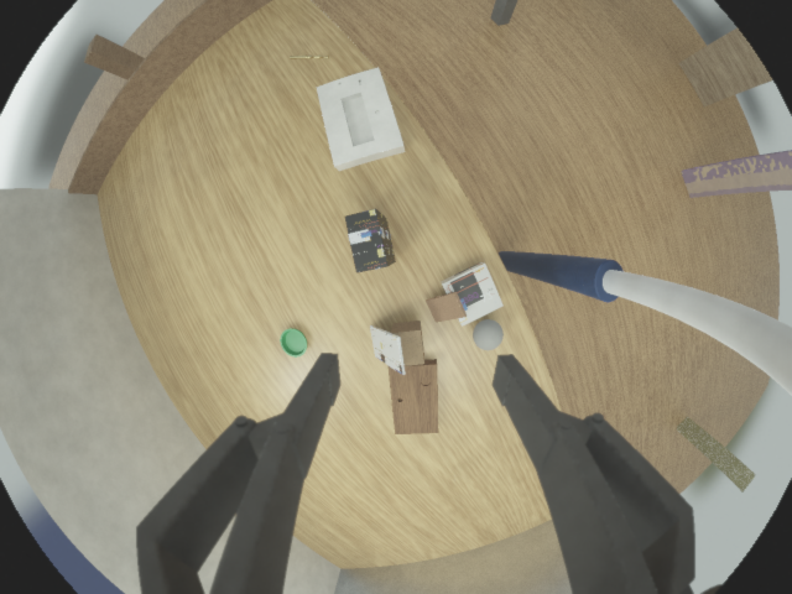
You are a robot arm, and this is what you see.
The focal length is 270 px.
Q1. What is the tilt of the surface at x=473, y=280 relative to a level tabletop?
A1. Approx. 0 degrees.

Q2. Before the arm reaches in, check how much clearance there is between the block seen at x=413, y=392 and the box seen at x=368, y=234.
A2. Approx. 18.7 centimetres.

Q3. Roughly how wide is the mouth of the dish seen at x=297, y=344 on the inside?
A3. Approx. 5.4 centimetres.

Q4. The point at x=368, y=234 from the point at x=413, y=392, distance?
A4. Approx. 31.7 centimetres.

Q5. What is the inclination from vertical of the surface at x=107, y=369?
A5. Approx. 0 degrees.

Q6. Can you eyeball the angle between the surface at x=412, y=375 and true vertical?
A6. Approx. 90 degrees.

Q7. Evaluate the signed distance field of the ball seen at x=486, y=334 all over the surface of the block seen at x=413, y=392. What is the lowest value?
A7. Approx. 8.0 centimetres.

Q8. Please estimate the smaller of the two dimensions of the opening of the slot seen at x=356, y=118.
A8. Approx. 4.0 centimetres.

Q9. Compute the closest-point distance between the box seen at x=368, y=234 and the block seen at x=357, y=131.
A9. Approx. 11.2 centimetres.

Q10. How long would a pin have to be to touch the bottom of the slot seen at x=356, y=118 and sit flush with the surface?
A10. Approx. 1.6 centimetres.

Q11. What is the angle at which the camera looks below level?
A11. Approx. 79 degrees.

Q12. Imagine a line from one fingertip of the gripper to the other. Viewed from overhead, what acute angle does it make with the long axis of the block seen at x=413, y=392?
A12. Approx. 85 degrees.

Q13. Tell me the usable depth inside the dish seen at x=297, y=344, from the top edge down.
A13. Approx. 1.1 centimetres.

